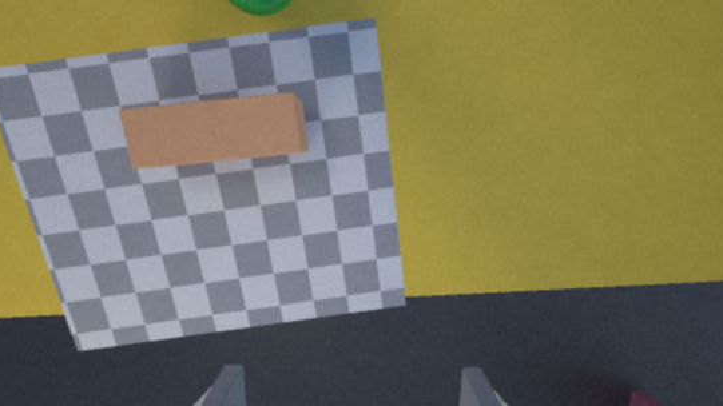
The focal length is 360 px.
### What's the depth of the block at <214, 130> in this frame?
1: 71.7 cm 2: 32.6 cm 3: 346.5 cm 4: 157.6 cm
2: 32.6 cm

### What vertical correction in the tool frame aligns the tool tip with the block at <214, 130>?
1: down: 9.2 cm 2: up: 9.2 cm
2: up: 9.2 cm

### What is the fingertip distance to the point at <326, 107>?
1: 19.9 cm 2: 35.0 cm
2: 35.0 cm

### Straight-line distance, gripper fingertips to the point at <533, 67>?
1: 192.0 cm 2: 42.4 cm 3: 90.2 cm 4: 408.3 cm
2: 42.4 cm

